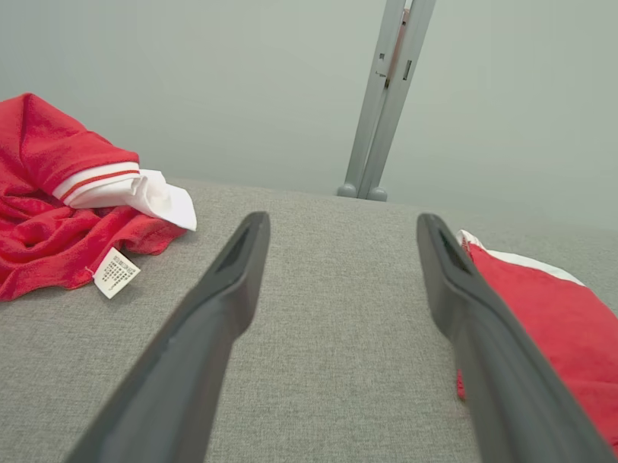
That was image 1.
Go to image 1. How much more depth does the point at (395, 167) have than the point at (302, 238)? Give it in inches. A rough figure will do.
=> 15
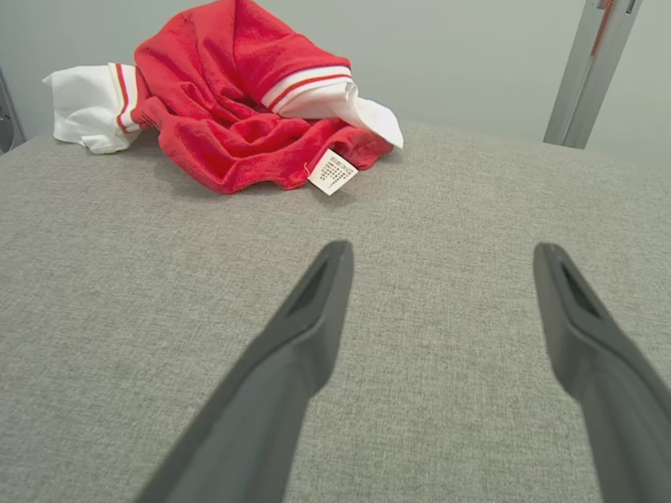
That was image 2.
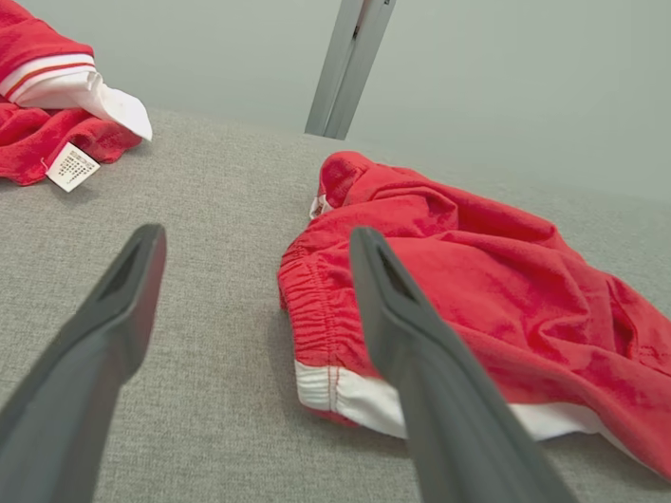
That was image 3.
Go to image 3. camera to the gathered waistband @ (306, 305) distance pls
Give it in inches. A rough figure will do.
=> 8
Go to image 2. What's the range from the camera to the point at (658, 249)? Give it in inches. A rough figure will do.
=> 11
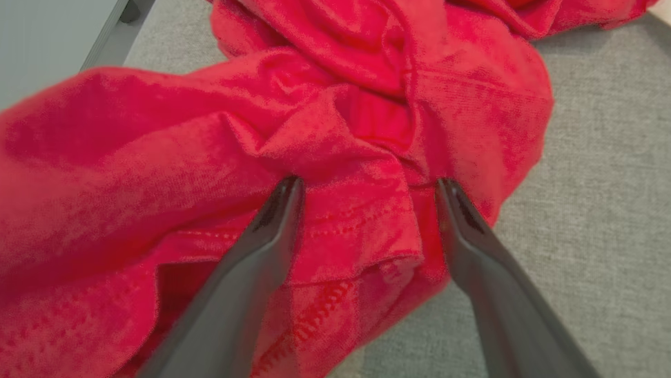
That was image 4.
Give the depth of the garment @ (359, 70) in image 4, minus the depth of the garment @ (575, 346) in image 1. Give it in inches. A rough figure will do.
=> -6
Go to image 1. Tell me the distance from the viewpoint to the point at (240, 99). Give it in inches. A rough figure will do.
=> 26
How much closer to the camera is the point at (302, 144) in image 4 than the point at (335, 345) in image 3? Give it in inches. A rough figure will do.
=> 4
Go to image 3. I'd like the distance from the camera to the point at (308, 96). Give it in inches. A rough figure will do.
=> 29
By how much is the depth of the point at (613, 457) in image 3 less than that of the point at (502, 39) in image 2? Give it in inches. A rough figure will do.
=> 15
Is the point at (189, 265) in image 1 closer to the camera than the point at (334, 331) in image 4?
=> No.
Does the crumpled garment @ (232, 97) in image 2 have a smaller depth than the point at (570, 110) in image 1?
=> Yes.
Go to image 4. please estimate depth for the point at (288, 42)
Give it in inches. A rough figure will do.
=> 4
